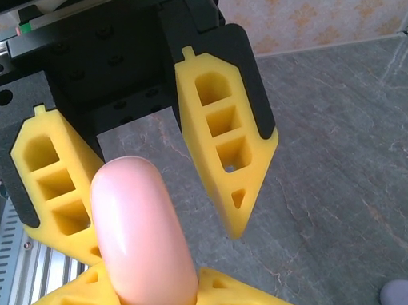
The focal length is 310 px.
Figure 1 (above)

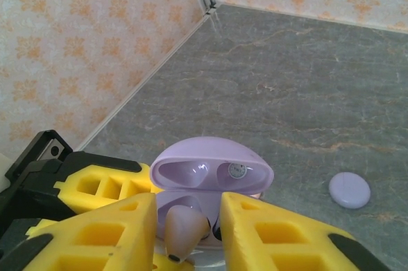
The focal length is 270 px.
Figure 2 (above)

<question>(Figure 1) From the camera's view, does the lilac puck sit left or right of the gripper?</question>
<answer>right</answer>
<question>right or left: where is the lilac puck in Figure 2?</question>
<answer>right</answer>
